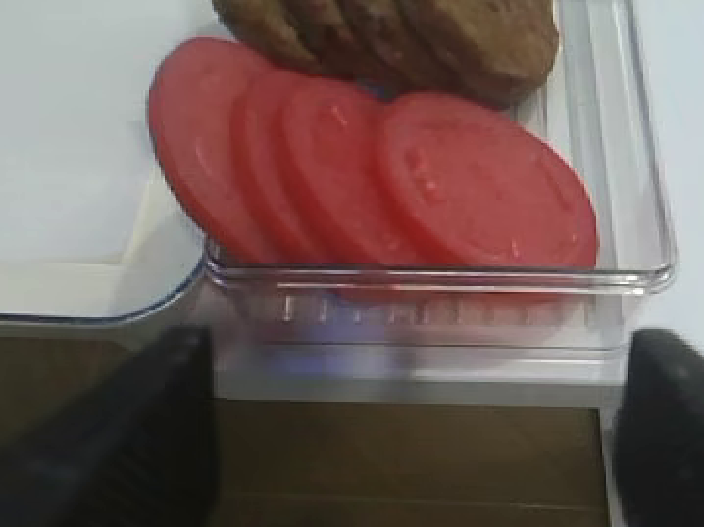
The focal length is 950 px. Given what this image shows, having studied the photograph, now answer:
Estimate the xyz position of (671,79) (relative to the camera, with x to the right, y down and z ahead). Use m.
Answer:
(0.126, -0.073, 0.367)

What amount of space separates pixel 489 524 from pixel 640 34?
853 millimetres

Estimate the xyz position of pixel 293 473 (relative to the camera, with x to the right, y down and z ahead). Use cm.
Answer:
(-6.9, 25.1, 117.9)

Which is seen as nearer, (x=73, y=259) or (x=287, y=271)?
(x=287, y=271)

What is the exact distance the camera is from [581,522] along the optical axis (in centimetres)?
111.8

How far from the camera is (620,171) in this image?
34.0 cm

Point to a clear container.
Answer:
[634, 181]

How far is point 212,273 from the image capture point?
0.274m

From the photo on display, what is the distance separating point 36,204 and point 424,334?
5.83 inches

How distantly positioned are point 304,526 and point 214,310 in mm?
882

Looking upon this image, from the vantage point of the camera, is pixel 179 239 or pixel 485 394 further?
pixel 179 239

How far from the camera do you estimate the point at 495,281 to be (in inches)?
10.80

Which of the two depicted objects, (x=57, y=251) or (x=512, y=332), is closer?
(x=512, y=332)

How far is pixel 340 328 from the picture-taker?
305 millimetres

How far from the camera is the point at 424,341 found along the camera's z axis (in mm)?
306

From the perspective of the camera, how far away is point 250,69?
301mm

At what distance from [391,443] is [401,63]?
2.989 ft

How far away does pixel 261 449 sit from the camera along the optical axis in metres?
1.200
